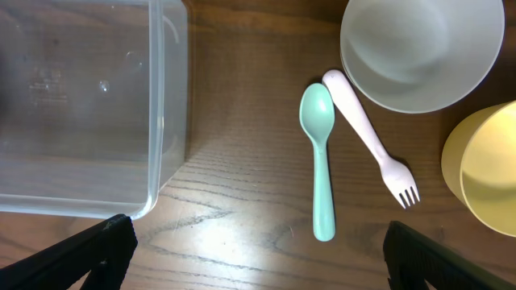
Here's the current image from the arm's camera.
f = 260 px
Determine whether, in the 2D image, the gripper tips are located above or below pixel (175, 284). Above.
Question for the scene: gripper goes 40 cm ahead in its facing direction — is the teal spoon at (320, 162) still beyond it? No.
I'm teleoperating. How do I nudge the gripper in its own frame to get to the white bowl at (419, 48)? Right: 15.1 cm; up: 5.2 cm; forward: 18.5 cm.
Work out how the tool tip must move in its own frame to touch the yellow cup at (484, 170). Right: 22.2 cm; down: 5.7 cm; forward: 14.9 cm.
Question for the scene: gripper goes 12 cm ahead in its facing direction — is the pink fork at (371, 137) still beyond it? Yes.
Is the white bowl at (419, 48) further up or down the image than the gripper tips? Up.
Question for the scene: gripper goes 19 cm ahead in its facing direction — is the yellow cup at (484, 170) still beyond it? No.
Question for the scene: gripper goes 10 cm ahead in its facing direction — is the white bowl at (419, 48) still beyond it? Yes.
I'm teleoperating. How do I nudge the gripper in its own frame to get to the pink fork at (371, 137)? Right: 11.2 cm; down: 2.9 cm; forward: 16.3 cm.
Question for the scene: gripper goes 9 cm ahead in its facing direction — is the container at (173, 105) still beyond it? Yes.
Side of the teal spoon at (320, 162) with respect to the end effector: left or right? right
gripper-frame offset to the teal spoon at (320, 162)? Right: 6.4 cm; down: 5.4 cm; forward: 15.9 cm.
